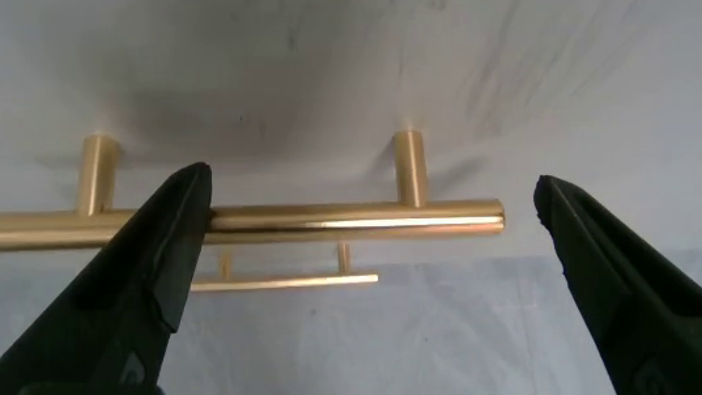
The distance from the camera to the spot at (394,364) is 505 millimeters.
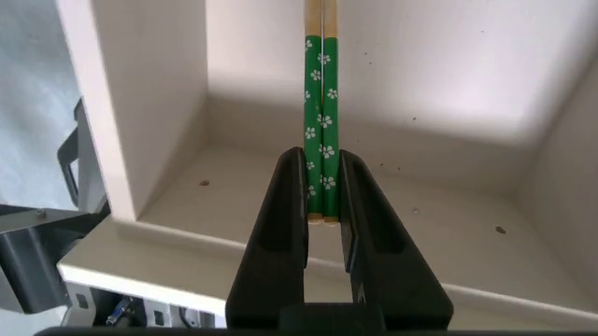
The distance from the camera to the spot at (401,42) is 262 millimeters.
